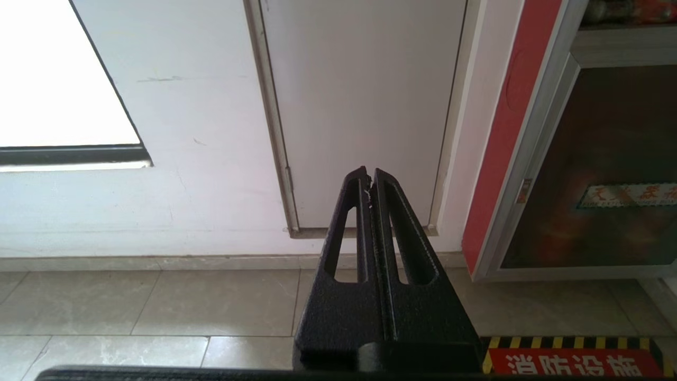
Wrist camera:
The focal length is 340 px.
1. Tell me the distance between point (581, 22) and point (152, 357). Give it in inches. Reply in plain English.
Approximately 61.8in.
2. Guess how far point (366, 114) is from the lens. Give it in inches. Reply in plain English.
Roughly 40.1in from the viewpoint.
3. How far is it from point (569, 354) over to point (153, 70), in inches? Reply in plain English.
It comes to 60.8in.
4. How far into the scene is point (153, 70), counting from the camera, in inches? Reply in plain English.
Estimated at 36.3in.
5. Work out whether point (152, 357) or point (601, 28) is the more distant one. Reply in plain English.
My answer is point (152, 357).
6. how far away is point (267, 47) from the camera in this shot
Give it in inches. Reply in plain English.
The depth is 35.4in.
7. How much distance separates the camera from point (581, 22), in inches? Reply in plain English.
27.4in, roughly.
